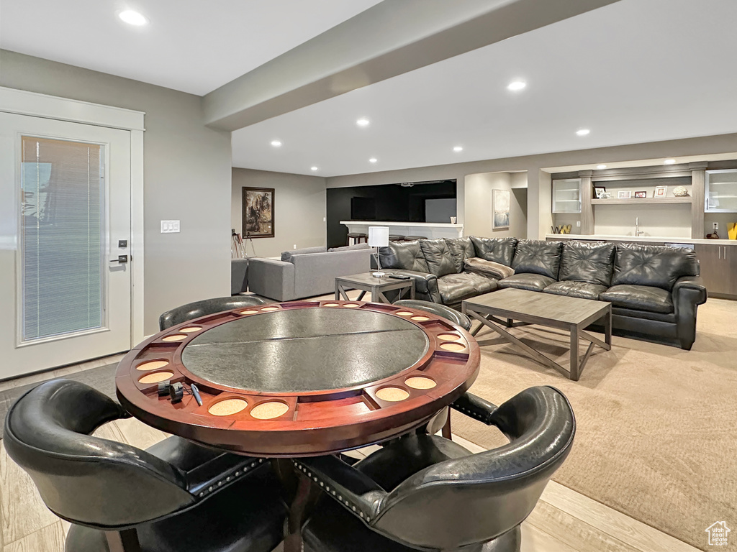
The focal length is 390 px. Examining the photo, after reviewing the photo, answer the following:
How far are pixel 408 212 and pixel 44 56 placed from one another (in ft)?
25.2

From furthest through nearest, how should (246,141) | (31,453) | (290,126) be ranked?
(246,141), (290,126), (31,453)

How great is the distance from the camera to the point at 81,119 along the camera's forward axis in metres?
3.03

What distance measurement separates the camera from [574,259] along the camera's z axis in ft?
15.8

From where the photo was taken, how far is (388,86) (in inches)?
138

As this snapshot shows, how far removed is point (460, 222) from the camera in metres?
8.04

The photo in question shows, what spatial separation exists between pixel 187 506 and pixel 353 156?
702 centimetres

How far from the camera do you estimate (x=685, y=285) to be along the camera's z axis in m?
3.50

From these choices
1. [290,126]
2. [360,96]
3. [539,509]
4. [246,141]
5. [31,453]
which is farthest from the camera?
[246,141]

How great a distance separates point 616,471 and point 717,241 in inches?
225

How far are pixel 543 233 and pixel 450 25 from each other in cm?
619

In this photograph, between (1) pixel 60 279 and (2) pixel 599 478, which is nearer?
(2) pixel 599 478

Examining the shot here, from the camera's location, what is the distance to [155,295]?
3584 millimetres

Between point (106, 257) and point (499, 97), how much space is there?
12.7ft

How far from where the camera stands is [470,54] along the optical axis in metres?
2.83

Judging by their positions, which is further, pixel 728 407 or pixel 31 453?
pixel 728 407

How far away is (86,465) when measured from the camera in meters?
0.75

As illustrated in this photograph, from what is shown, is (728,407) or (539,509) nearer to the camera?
(539,509)

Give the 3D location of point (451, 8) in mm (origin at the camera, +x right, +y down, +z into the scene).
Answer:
(392, -1265, 1827)

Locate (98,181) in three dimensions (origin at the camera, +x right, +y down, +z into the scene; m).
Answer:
(-2.20, -0.77, 3.16)

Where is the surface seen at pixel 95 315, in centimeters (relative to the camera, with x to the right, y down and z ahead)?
(-230, 33, 326)

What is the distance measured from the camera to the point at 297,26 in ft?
7.82

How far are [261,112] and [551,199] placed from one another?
20.3 ft
